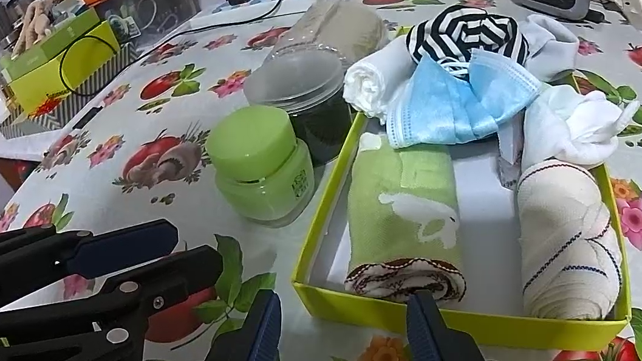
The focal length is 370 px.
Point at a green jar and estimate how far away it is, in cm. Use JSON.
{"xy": [263, 168], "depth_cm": 19.8}
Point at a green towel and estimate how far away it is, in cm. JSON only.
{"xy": [404, 219], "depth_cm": 16.8}
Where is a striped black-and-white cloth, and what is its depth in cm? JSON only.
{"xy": [458, 30], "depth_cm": 23.0}
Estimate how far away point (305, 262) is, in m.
0.17
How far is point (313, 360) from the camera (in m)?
0.17
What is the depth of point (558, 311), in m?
0.13
